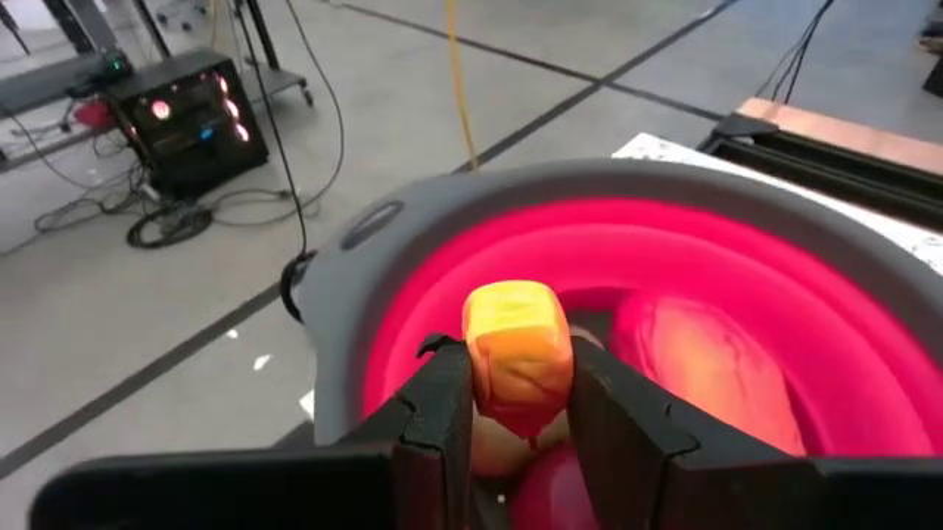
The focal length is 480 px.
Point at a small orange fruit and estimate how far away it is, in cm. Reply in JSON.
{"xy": [514, 346], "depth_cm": 9.4}
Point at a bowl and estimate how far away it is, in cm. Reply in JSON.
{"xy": [707, 252], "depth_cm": 20.8}
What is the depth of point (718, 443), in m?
0.060
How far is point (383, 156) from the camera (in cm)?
227.6
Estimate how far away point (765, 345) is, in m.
0.196
